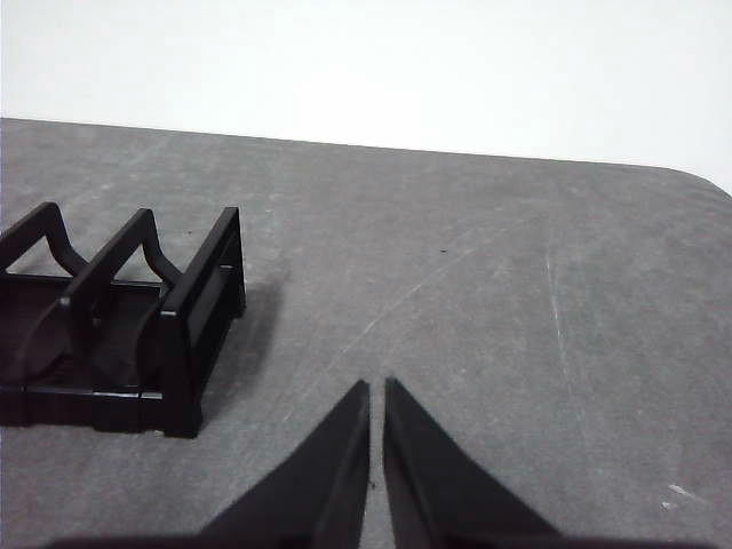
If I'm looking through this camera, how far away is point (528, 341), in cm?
36cm

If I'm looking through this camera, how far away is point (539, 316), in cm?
39cm

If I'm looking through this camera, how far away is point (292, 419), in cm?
28cm

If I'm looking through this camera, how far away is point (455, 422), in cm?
29cm

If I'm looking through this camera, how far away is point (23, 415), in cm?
26cm

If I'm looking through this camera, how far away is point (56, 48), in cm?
67cm

